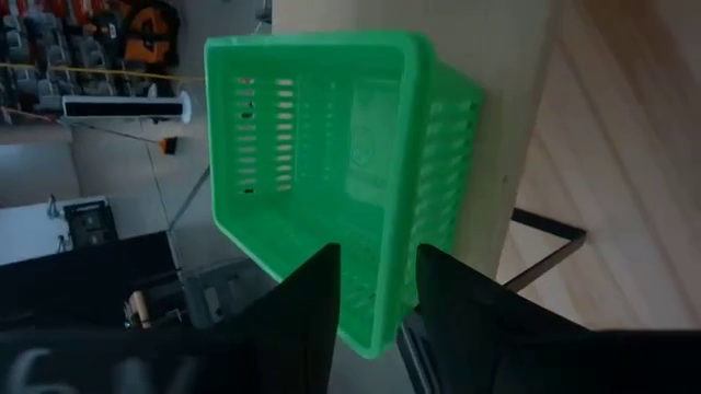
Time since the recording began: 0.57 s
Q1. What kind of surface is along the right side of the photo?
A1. It is a light brown surface that looks like wood, with lines running across it.

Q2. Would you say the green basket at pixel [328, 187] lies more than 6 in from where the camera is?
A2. Yes.

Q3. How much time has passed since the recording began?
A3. 0.57 s have passed since the recording began.

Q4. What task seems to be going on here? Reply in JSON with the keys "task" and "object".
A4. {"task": "reaching toward or working over a container", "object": "green plastic basket"}

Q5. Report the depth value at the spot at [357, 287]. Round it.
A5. 7 in.

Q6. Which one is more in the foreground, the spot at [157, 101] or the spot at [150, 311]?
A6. The spot at [150, 311].

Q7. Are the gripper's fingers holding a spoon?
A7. No, they aren't.

